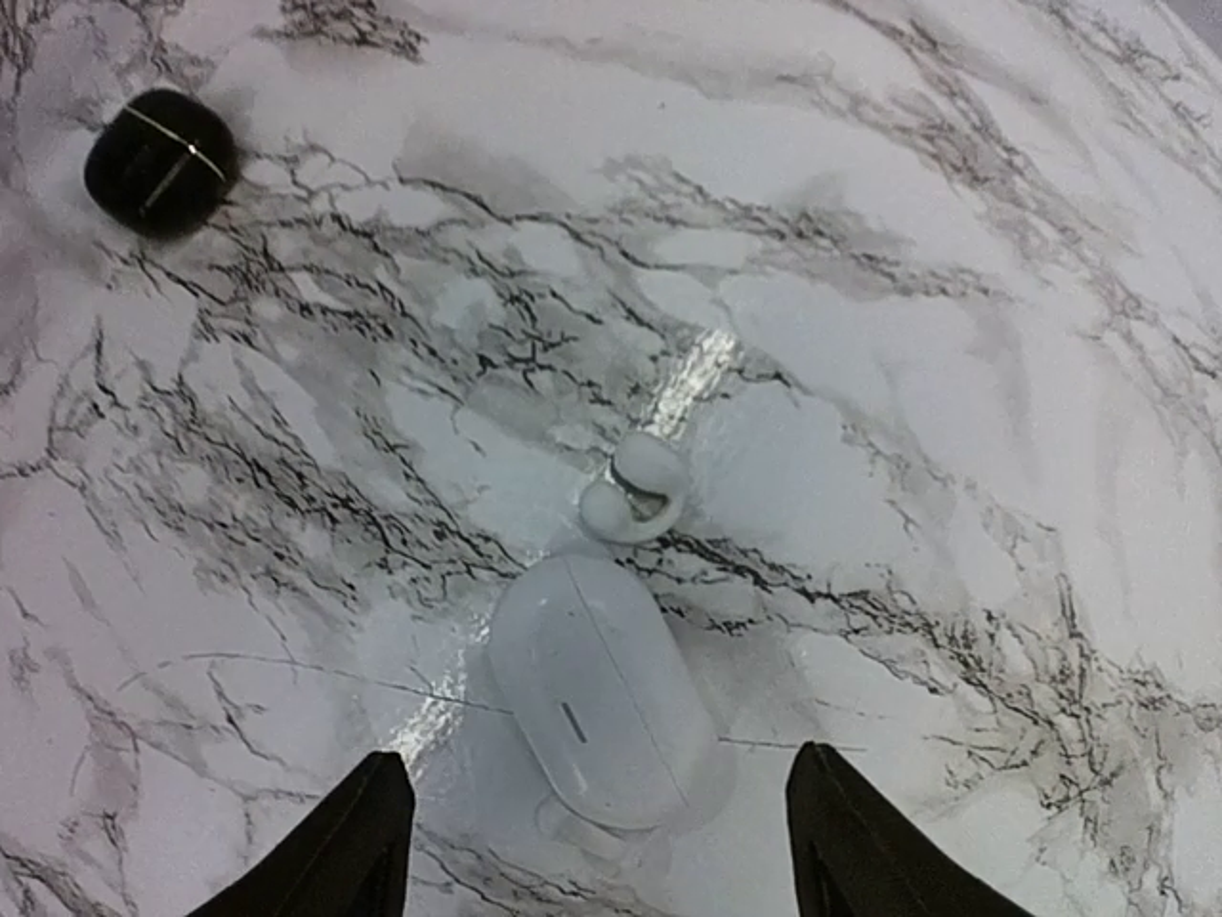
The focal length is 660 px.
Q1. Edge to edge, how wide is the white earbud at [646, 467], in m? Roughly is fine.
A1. 0.03 m

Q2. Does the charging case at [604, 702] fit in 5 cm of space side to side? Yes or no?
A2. yes

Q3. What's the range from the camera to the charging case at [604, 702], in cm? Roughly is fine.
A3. 13 cm

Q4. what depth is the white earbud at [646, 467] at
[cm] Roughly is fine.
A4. 15 cm

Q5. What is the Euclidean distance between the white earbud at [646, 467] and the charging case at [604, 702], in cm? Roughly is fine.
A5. 5 cm

